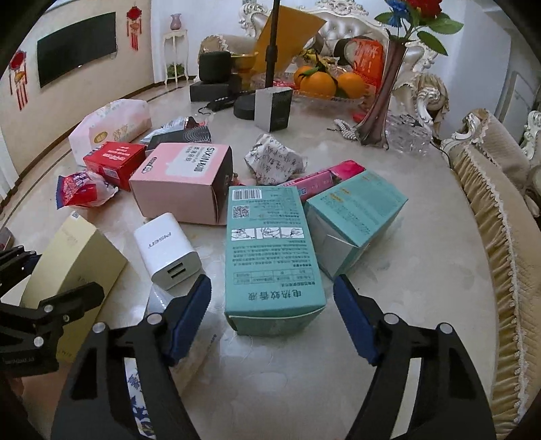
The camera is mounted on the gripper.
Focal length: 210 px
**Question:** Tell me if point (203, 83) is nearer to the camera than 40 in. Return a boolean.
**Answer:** True

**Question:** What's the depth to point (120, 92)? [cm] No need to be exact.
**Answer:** 201

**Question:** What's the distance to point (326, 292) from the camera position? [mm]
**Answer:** 146

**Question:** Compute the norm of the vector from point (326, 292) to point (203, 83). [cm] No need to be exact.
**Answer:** 50

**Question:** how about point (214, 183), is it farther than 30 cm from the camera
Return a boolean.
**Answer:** False

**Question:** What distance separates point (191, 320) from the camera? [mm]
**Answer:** 80

